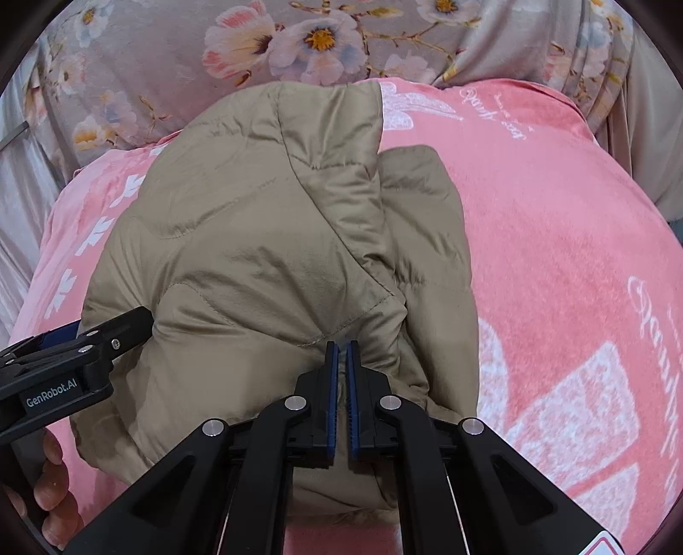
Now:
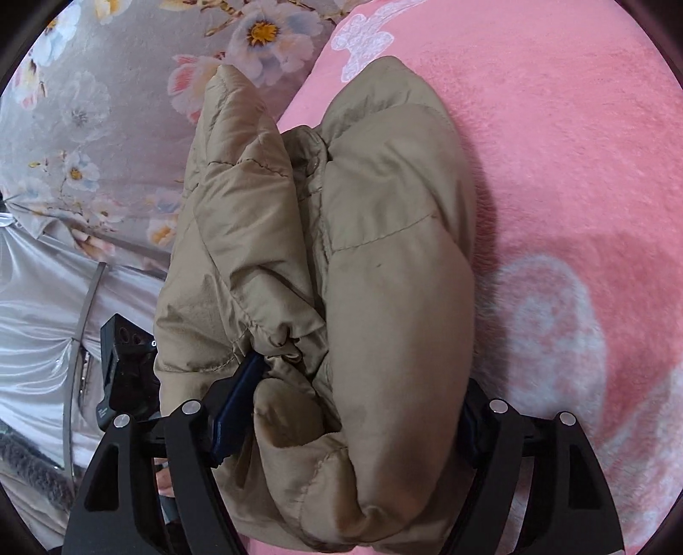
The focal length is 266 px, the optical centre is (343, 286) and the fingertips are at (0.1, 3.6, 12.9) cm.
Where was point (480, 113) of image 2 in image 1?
[465, 226]
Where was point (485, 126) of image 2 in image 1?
[466, 237]
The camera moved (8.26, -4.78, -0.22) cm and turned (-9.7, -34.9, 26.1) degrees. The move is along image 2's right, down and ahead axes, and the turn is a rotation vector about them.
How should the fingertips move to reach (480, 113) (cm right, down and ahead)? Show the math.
Same point in image 1: (465, 226)
Lens distortion: too large to triangulate
Depth by eye ≈ 11.3 cm
Right of the camera ≈ 7.9 cm
Down from the camera ≈ -9.9 cm
Offset = (right, down, depth) - fingertips = (7.9, -9.9, 11.3) - (0.1, 3.6, 12.9) = (7.8, -13.5, -1.6) cm
Between the fingers? no
